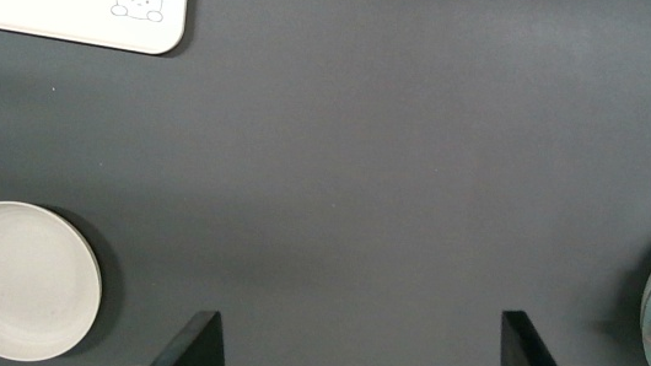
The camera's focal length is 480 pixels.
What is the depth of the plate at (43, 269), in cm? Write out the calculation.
Physical size ~ 19.1 cm
Opposite edges: (44, 209), (44, 359)
Apparent size = 359 - 209 = 150 px
Depth = focal length * physical size / apparent size = 480 * 19.1 / 150 = 61.1 cm
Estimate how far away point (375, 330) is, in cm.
57.3
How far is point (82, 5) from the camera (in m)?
0.534
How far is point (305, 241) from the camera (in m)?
0.562
